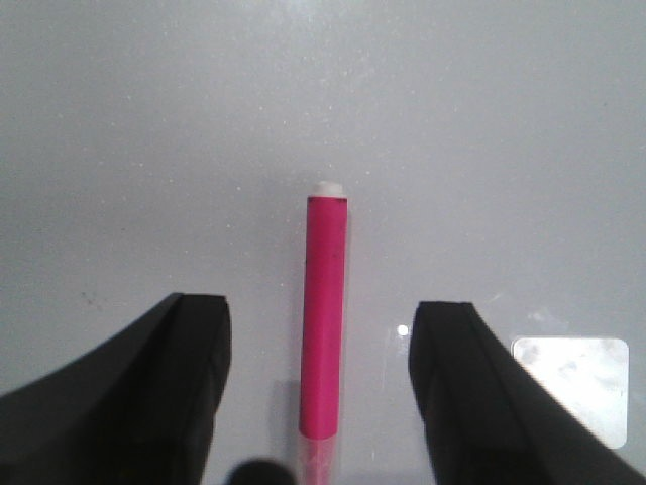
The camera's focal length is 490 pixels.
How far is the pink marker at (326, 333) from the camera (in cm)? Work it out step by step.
Actual span ~ 1.4 cm
Opposite edges: (303, 332), (342, 334)
Span in pixels = sqrt((342 - 303)**2 + (334 - 332)**2) = 39 px
Distance = focal length * actual span / span in pixels = 490 * 1.4 / 39 = 17.6 cm
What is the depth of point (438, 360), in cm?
9.1
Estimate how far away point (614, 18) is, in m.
0.192
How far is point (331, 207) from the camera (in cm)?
18.2
